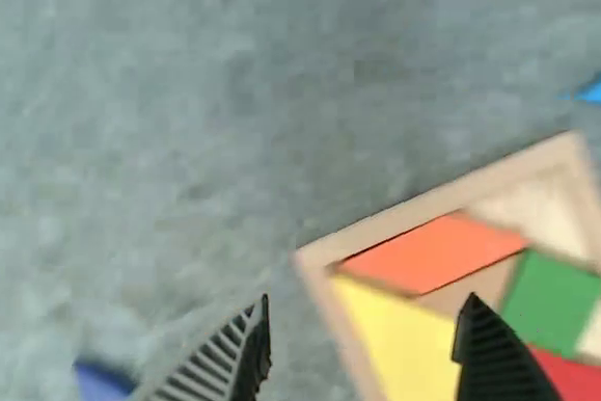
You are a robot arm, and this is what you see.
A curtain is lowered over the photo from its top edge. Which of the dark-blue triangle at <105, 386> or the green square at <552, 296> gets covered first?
the green square
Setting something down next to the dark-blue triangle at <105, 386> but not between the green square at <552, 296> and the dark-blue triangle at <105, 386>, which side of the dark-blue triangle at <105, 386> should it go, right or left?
left
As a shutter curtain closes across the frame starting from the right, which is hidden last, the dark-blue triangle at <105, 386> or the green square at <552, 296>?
the dark-blue triangle
